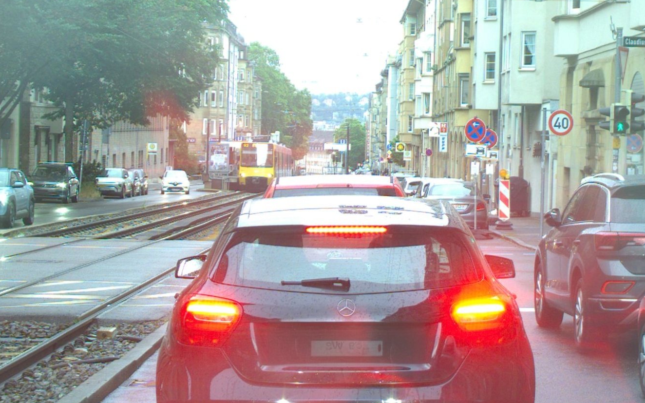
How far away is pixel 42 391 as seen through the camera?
39.5ft

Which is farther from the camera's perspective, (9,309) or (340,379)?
(9,309)

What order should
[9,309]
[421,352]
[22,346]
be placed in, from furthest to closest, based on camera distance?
1. [9,309]
2. [22,346]
3. [421,352]

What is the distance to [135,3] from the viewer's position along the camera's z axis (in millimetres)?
58528

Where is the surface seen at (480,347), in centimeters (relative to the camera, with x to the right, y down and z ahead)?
(70, 65, 743)

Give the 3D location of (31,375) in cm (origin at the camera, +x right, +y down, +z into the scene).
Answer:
(-225, 134, 1300)

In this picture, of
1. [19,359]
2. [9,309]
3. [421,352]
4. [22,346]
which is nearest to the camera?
[421,352]

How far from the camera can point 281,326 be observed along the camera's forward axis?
7.42m

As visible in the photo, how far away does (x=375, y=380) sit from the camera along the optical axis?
24.2 ft

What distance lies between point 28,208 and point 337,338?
37.4 m

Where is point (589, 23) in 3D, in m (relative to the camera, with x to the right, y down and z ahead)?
(7.65, -5.08, 47.69)

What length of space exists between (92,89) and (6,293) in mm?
59382

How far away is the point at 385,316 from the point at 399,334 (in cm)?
10

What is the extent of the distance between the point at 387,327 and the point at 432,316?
21cm

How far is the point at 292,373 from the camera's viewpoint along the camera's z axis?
7.42m

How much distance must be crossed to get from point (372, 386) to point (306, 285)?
21.0 inches

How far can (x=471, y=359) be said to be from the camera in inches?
292

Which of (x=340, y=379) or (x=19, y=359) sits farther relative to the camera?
(x=19, y=359)

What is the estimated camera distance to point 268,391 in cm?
744

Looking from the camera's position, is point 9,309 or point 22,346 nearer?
point 22,346

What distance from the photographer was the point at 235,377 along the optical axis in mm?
7447

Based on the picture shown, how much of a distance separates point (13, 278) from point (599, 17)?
27772mm

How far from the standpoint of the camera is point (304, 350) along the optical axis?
742 cm
